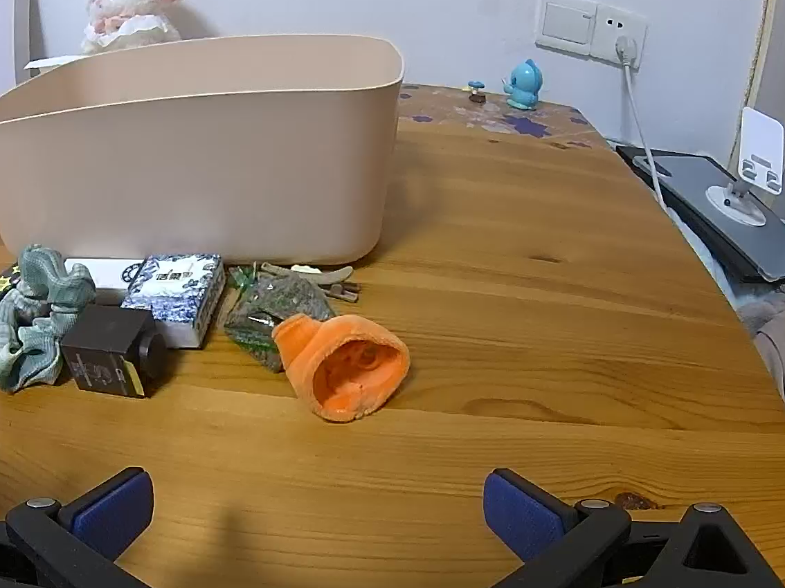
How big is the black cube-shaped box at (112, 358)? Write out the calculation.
True size ≈ 4.4 cm
Opposite edges: (108, 394), (120, 307)
Size in pixels = √((120 − 108)² + (394 − 307)²) = 88 px
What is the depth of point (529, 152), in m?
0.489
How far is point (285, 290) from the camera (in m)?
0.258
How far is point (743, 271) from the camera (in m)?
0.440
